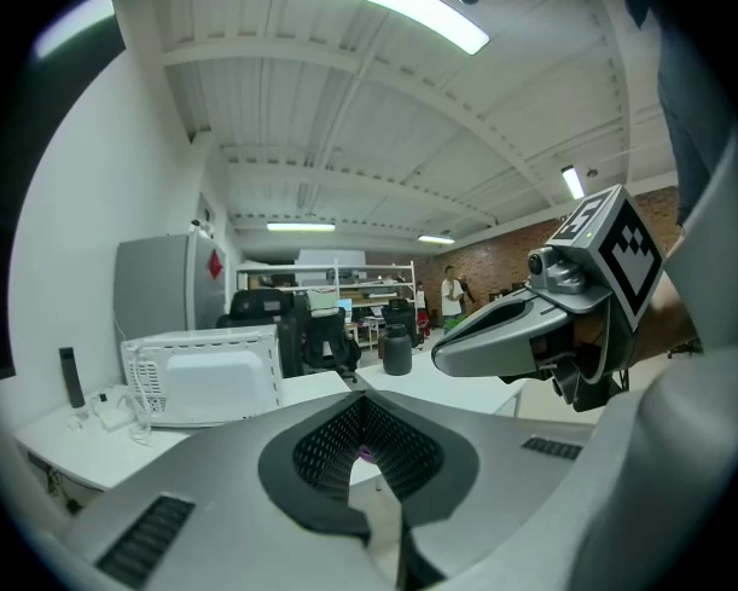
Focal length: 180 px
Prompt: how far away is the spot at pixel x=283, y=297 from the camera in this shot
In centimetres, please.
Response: 110.4 cm

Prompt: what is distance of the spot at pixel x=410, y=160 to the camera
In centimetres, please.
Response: 214.0 cm

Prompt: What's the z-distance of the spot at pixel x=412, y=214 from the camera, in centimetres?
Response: 379.7 cm

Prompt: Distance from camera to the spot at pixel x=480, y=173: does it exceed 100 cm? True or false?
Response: true

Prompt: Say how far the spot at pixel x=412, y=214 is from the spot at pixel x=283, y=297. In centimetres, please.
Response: 357.8 cm

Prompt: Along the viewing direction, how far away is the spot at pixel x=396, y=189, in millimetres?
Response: 2745 mm

